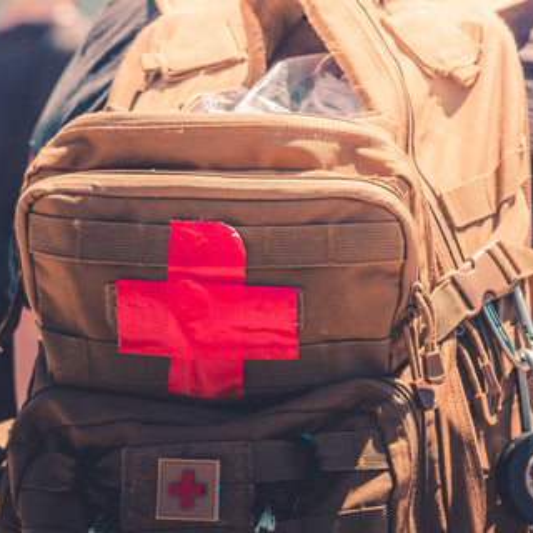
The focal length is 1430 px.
Query: The molle webbing strap at pixel (252, 237) is how far from the camera? (in cm)
Result: Approximately 84.1 centimetres.
Query: The backpack front pouch at pixel (217, 254) is how far from the camera? (in cm)
Result: Approximately 84.5 centimetres.
Query: The red cross tape on pouch at pixel (207, 313) is how far from the camera? (in cm)
Result: Approximately 85.6 centimetres.
Query: The point at (89, 405) is how far from the camera? (in cm)
Result: Approximately 88.0 centimetres.
Query: The clear plastic bag is how far from the camera? (in cm)
Result: Approximately 94.1 centimetres.
Query: The metal carabiner clip at pixel (525, 370) is how far from the camera? (in cm)
Result: Approximately 89.0 centimetres.
